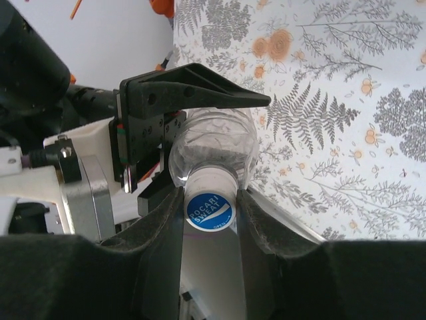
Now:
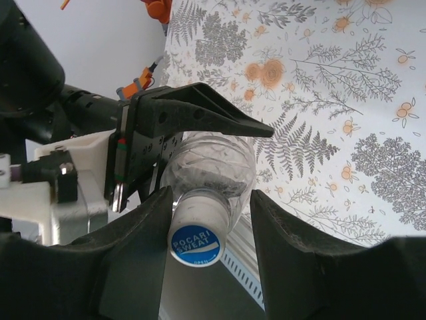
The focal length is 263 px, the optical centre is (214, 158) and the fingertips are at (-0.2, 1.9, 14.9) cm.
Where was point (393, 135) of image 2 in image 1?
[418, 85]
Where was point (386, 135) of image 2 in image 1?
[411, 87]
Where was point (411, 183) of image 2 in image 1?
out of view
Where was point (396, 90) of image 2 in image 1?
[417, 34]
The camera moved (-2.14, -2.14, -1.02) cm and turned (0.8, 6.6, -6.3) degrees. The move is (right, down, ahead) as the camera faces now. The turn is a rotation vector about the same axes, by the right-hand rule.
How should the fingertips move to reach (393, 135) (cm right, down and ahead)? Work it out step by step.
Same point in image 1: (418, 85)
Lens distortion: small
Without the rotation = (418, 85) rotated by (-0.8, -6.6, 6.3) degrees = (379, 114)
Disparity in y = 114 - 135 = -21 px
Pixels from centre = 114 - 158 = -44 px
Depth = (focal length * move down - pixels from centre * move ahead) / disparity = (263 * (-2.14) - (-44) * (-1.02)) / (-21) = (-562.82 - 44.88) / (-21) = -607.7 / (-21) = 28.9 cm
Right of the camera ≈ 19.9 cm
Down from the camera ≈ -2.7 cm
From the fingertips = (right, down, depth) - fingertips = (19.9, -2.7, 28.9) - (-0.2, 1.9, 14.9) = (20.1, -4.6, 14.0) cm
Would the fingertips close on that exact spot? no
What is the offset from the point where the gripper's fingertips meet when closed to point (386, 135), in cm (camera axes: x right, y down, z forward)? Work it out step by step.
Same point in image 1: (411, 87)
Lens distortion: small
Without the rotation = (411, 87) rotated by (-0.8, -6.6, 6.3) degrees = (373, 115)
Disparity in y = 115 - 135 = -20 px
Pixels from centre = 115 - 158 = -43 px
Depth = (focal length * move down - pixels from centre * move ahead) / disparity = (263 * (-2.14) - (-43) * (-1.02)) / (-20) = (-562.82 - 43.86) / (-20) = -606.68 / (-20) = 30.3 cm
Right of the camera ≈ 20.1 cm
Down from the camera ≈ -2.8 cm
From the fingertips = (right, down, depth) - fingertips = (20.1, -2.8, 30.3) - (-0.2, 1.9, 14.9) = (20.3, -4.7, 15.4) cm
Would the fingertips close on that exact spot? no
